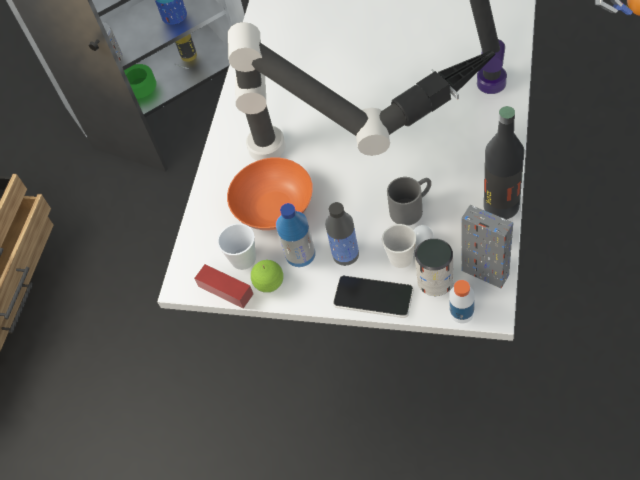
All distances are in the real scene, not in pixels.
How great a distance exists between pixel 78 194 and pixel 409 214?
1394 mm

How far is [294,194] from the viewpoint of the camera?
1992 mm

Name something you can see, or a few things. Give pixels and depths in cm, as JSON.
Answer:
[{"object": "box", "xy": [486, 245], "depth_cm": 170.0}]

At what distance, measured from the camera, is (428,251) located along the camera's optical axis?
1.742 m

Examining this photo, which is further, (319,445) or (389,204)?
(319,445)

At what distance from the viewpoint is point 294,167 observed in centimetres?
198.6

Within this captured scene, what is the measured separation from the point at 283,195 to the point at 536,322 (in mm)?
850

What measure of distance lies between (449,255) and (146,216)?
133.0 centimetres

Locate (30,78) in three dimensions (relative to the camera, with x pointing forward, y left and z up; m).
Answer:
(3.205, 1.041, 0.581)

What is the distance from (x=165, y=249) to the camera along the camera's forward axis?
8.899ft

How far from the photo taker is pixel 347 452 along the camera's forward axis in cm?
228.6

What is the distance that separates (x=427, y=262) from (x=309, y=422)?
0.791m

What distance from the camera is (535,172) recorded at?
2683 millimetres

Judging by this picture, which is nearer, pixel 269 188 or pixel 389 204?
pixel 389 204

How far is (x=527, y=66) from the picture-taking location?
211.4cm

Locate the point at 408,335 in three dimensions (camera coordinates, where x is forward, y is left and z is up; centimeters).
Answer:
(244.4, -24.3, -26.2)

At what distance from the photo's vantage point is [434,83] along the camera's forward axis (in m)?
1.843

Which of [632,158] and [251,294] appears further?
[632,158]
